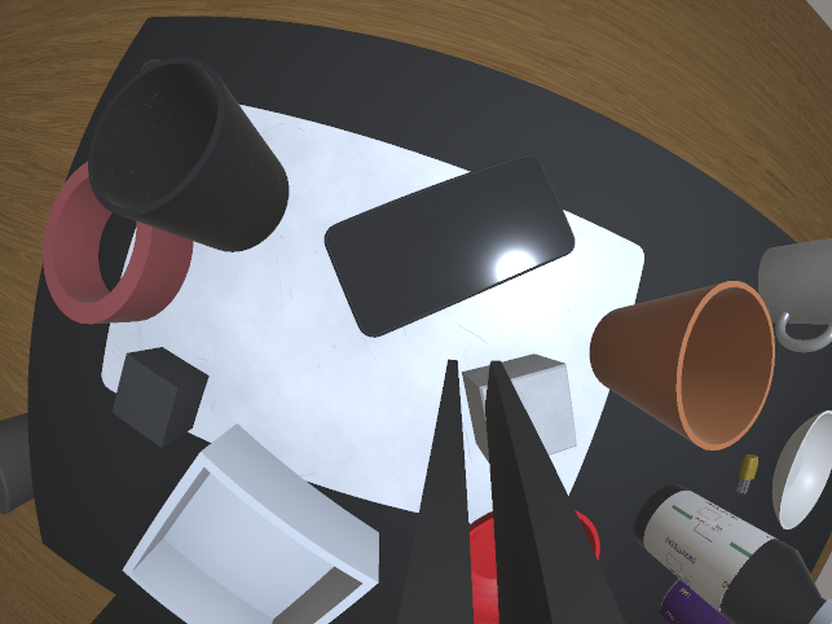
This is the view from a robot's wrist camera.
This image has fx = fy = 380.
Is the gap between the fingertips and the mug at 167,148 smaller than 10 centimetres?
No
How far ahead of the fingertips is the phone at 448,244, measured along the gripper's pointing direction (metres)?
0.119 metres
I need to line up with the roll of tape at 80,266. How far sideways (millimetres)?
Left 246 millimetres
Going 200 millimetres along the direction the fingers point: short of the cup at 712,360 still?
No
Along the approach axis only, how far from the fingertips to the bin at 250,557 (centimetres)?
1.5 centimetres
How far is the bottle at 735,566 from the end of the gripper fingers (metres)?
0.220 metres
